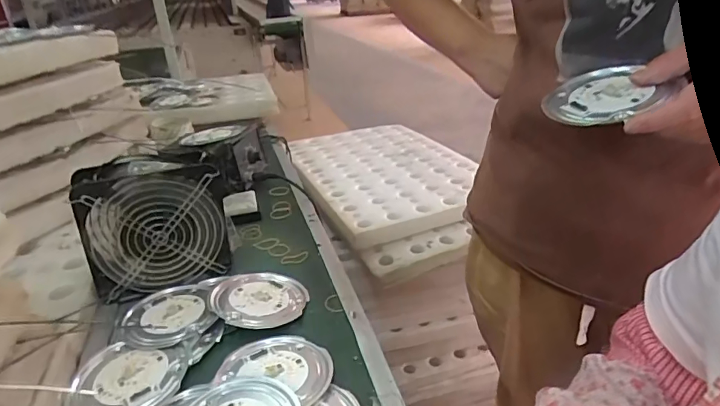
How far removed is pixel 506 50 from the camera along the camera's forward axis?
58.1 centimetres

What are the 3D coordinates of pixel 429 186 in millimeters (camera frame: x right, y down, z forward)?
(145, -35, 991)

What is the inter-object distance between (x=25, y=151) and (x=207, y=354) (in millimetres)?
403

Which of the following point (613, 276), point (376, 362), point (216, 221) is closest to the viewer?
point (376, 362)

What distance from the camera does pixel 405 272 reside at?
827 mm

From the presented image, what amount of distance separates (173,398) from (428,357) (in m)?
0.754

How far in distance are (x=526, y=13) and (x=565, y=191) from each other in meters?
0.188

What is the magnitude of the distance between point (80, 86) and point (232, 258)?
0.365 m

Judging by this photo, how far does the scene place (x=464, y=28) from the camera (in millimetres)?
609

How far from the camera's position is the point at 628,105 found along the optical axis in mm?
382

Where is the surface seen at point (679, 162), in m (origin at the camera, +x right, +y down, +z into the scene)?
(0.289, -0.036, 0.429)

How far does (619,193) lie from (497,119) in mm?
166

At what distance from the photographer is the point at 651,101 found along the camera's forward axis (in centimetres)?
37.6

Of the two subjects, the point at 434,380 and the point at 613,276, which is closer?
the point at 613,276

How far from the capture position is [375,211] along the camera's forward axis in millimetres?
908

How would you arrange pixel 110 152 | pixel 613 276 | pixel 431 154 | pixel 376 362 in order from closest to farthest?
pixel 376 362 < pixel 613 276 < pixel 110 152 < pixel 431 154

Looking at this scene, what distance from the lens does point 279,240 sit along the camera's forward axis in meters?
0.661

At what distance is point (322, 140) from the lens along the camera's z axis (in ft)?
4.257

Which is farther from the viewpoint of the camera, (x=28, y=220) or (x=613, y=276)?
(x=28, y=220)

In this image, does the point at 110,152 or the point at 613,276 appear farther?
the point at 110,152

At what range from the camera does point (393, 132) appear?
134.5cm

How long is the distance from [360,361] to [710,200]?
0.355 metres

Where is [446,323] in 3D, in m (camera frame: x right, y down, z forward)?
(0.185, 0.258, 1.013)
